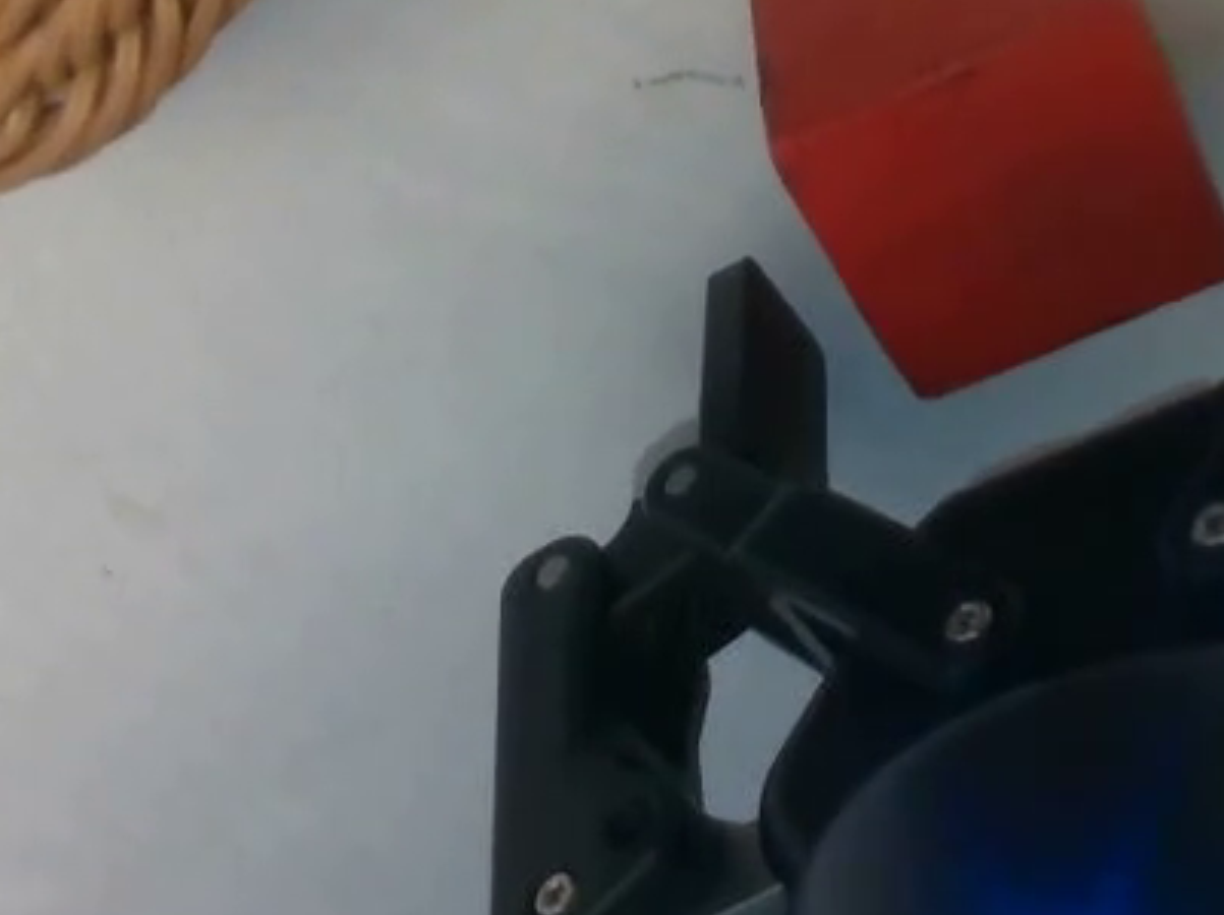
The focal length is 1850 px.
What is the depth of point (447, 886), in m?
0.413
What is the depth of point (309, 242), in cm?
29.2
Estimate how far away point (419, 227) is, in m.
0.292
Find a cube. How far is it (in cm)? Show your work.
Pixel: (984, 102)
Opposite edges: (787, 189), (1154, 37)
Size in the image = √((1154 − 787)² + (189 − 37)²) = 397 px
Physical size ≈ 4.8 cm
Depth = focal length × physical size ÷ size in the image = 1850 × 4.8 ÷ 397 = 22.4 cm
